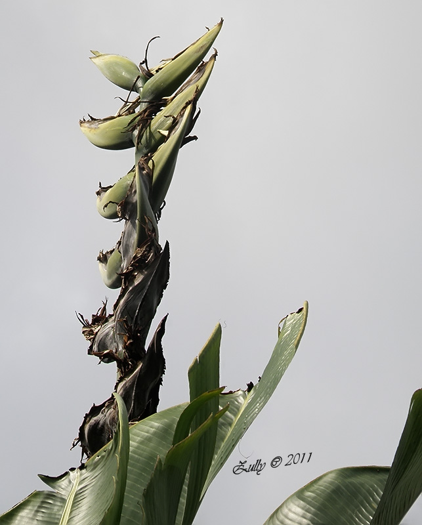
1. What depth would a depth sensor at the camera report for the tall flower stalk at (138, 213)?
232 cm.
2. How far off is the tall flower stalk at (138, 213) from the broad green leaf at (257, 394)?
72 cm.
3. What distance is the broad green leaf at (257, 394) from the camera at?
185 cm.
